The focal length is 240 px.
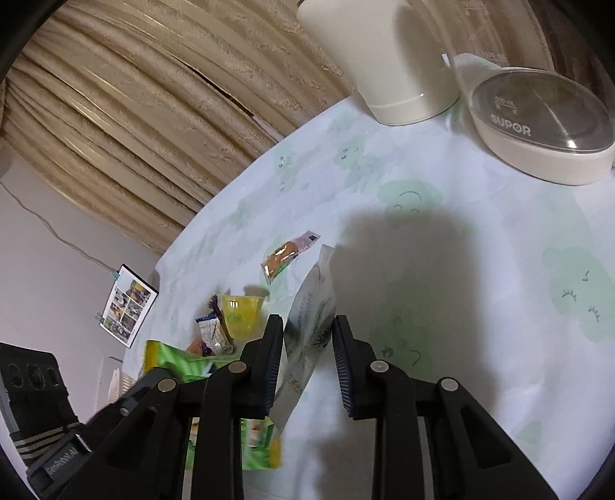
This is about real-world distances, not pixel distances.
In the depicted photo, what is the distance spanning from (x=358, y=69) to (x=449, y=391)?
0.903 feet

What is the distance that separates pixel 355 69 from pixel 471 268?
22.5cm

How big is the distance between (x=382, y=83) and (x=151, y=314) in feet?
2.341

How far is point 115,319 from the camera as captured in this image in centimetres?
57.7

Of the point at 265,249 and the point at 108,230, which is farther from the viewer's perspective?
the point at 108,230

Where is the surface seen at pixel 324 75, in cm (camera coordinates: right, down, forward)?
(6.3, -61.9, 60.3)

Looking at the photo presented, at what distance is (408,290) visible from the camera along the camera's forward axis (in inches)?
5.45

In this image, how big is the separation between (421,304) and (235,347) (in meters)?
0.186

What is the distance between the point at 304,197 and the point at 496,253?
21.8 cm

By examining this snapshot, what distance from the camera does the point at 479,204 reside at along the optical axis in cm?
12.5

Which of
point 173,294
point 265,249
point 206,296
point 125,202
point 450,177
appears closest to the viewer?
point 450,177

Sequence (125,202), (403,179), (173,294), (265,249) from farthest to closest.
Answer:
(125,202), (173,294), (265,249), (403,179)

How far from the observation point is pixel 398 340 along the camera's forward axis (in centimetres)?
12.7

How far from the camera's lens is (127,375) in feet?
1.007

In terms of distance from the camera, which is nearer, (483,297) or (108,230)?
(483,297)

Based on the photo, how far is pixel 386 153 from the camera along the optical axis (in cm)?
21.7

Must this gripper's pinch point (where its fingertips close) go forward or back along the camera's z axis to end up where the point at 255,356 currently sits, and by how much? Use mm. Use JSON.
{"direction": "back", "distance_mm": 42}

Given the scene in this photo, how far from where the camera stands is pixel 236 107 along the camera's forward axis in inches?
26.43

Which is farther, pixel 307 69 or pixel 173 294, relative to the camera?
pixel 307 69

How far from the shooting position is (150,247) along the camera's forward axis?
123.8 cm

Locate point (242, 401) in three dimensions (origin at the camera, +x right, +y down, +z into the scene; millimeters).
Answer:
(-21, 45, 65)

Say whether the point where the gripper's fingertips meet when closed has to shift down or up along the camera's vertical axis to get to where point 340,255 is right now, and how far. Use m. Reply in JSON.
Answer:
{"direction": "up", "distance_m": 0.041}

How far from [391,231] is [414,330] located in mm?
78

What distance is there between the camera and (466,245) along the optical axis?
0.122 m

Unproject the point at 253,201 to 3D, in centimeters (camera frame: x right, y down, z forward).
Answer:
(-8.8, -10.1, 38.1)

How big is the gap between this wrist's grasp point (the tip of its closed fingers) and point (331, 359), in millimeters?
40

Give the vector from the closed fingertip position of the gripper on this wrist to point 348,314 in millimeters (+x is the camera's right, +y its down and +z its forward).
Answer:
(28, 0, 32)
